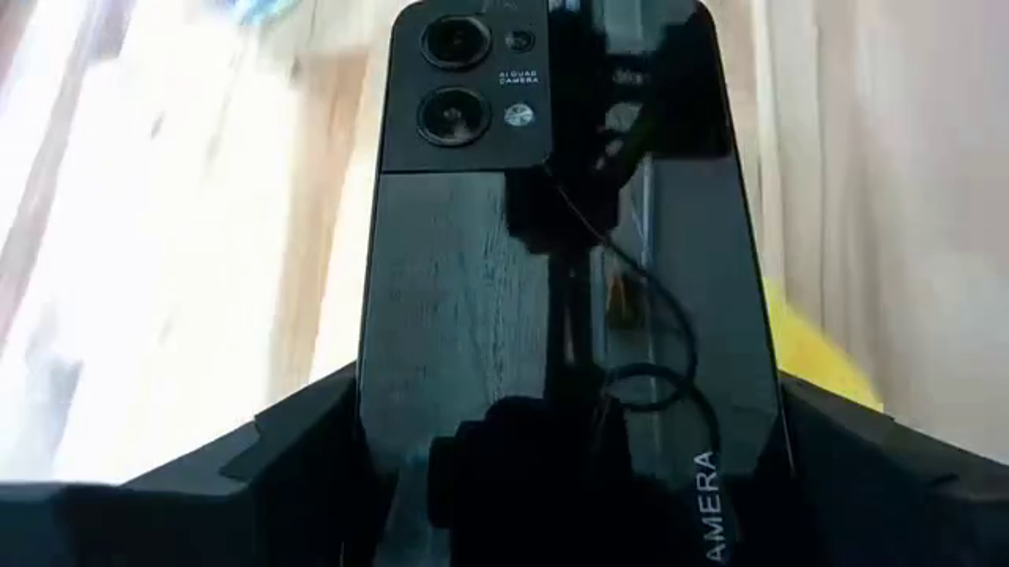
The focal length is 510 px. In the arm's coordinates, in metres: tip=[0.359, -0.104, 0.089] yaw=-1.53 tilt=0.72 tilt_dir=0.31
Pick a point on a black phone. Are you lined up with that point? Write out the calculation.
Black phone: at (544, 268)
Going straight down, the gripper lands at: (556, 378)
Error right in the image ≈ 0.003 m
Error up in the image ≈ 0.014 m
Image right, in the arm's axes = (cos(yaw), sin(yaw)) = (cos(-1.53), sin(-1.53)) = (0.041, -0.999)
Image up, in the arm's axes = (-sin(yaw), cos(yaw)) = (0.999, 0.041)
Move = error right × image right + error up × image up = 0.003 × (0.041, -0.999) + 0.014 × (0.999, 0.041) = (0.014, -0.002) m
Goal = tip + move = (0.359, -0.104) + (0.014, -0.002) = (0.373, -0.106) m
Length of the move = √(0.014² + (-0.002)²) = 0.014 m
Lined up (within 0.02 m)? 0.014 < 0.02, so yes
